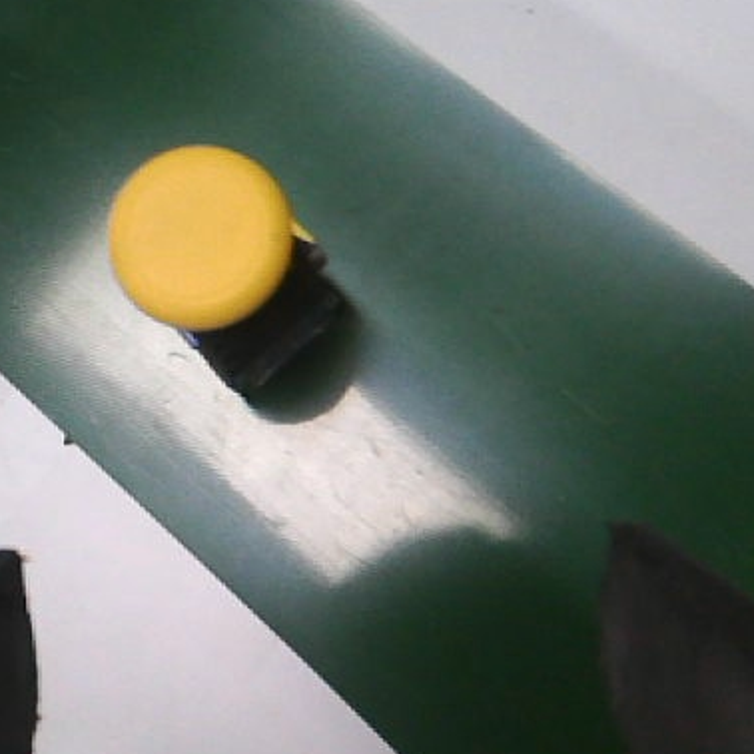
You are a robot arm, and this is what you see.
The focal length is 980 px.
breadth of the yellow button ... 4 centimetres.
